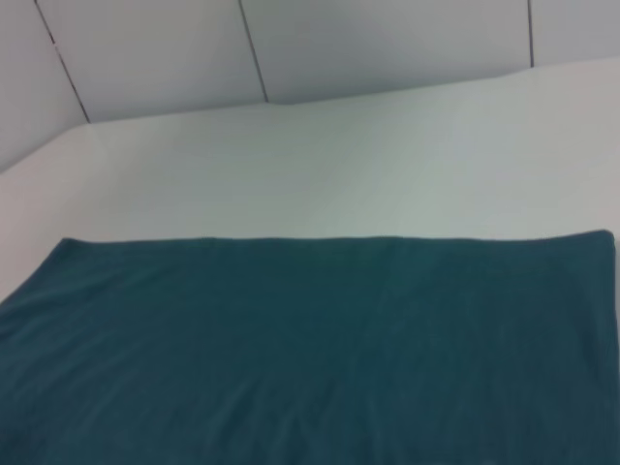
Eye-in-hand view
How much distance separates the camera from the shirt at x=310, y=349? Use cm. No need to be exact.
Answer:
41 centimetres
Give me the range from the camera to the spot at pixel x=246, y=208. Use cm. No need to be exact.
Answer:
62 centimetres
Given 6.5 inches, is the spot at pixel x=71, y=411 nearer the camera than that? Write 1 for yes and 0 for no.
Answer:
0
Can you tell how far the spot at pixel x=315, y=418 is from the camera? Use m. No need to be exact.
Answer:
0.35 metres
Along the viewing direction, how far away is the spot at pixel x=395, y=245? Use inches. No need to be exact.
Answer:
19 inches
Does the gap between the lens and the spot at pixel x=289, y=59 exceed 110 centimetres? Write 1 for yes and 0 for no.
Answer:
0
